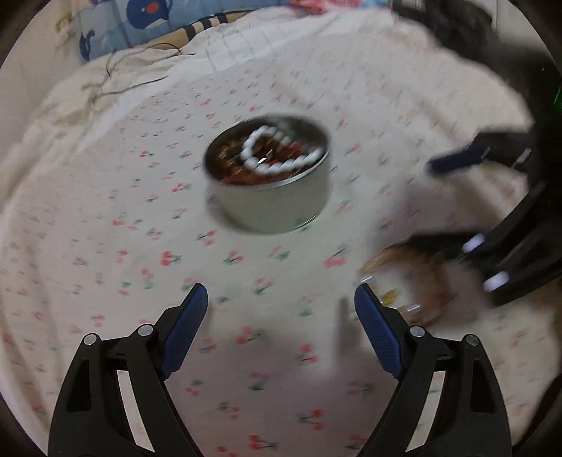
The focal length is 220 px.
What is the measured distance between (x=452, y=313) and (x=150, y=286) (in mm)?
234

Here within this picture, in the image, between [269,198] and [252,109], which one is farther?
[252,109]

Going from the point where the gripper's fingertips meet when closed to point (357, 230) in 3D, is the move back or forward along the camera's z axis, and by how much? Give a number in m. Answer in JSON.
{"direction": "forward", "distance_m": 0.023}

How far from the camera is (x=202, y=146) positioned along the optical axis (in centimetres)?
23.3

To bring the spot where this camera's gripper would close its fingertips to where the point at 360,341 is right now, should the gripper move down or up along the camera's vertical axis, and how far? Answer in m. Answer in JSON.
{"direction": "down", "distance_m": 0.036}

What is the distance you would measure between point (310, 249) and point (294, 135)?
0.344 ft

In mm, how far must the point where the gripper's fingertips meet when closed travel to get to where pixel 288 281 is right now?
13

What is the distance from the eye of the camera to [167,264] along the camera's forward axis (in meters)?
0.157

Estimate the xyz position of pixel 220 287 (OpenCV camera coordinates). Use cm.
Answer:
(-4.1, 4.1, 14.5)

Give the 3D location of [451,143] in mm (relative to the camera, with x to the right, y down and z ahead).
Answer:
(203, -101, 181)

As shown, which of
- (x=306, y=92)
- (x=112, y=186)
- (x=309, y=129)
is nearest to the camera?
(x=309, y=129)

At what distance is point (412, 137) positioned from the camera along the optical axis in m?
0.187

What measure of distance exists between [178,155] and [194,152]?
21 mm

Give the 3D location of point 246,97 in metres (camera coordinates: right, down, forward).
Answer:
(-0.051, -0.200, 0.283)

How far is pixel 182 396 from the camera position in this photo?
0.105m

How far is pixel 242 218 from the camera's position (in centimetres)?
15.6

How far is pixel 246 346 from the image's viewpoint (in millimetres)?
124

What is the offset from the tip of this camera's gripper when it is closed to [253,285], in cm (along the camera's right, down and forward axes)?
(-1.8, 0.4, 1.3)

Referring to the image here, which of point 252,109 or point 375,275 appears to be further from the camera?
point 252,109

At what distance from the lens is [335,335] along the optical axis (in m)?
0.122

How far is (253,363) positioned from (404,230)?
144mm

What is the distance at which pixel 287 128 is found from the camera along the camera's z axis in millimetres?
182

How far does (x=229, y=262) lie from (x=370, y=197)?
0.399 feet

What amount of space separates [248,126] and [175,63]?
578mm

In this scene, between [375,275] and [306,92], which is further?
[306,92]

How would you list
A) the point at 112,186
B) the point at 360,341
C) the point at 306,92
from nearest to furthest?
1. the point at 360,341
2. the point at 112,186
3. the point at 306,92

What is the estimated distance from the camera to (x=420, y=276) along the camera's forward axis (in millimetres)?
132
